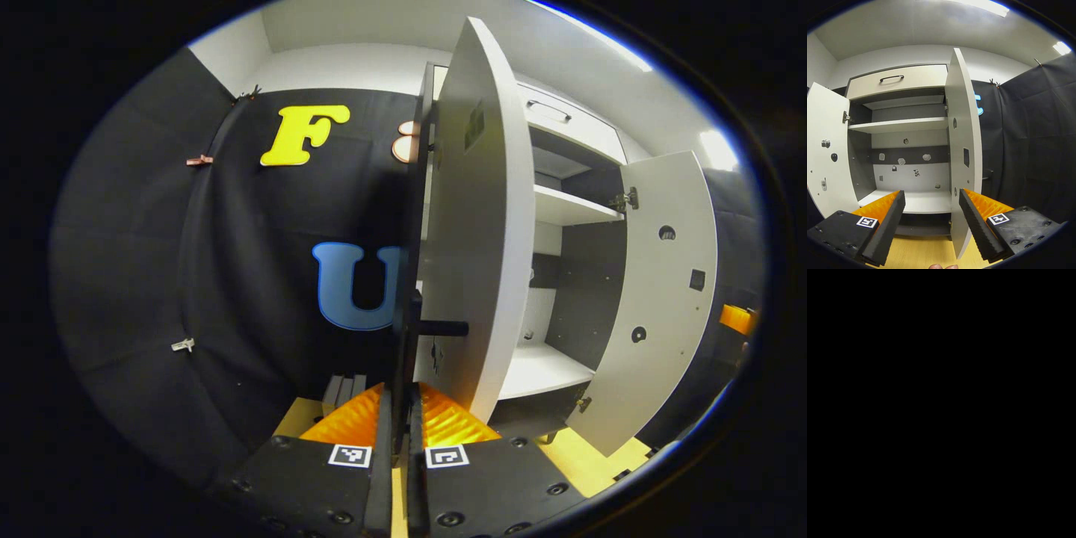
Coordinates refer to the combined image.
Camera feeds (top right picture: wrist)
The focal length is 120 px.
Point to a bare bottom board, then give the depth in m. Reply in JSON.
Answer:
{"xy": [920, 202], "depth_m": 0.432}

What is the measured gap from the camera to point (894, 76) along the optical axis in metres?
0.340

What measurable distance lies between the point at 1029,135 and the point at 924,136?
2.317 feet

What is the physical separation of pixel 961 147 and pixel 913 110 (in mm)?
435

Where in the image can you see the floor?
(920,254)

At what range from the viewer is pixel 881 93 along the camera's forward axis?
343mm

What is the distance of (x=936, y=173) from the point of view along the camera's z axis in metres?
0.589

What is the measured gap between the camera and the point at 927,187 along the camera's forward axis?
1.881ft

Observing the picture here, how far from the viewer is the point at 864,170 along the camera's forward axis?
441 mm

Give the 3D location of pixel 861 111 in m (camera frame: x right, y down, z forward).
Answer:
(-0.356, -0.120, 0.445)

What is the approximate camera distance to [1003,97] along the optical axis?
0.908 metres

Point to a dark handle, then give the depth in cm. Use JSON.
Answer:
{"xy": [901, 76], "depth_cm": 34.9}

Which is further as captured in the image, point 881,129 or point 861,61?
point 861,61

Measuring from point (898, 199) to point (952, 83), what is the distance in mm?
269

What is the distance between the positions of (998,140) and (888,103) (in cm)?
81.8

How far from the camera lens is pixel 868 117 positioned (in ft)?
1.693

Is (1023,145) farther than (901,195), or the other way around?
(1023,145)

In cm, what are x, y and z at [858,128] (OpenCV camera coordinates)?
(-29.8, -2.9, 35.9)

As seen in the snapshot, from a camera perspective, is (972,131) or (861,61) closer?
(972,131)

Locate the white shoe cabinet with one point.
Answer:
(908, 127)

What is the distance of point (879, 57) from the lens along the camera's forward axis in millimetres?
976
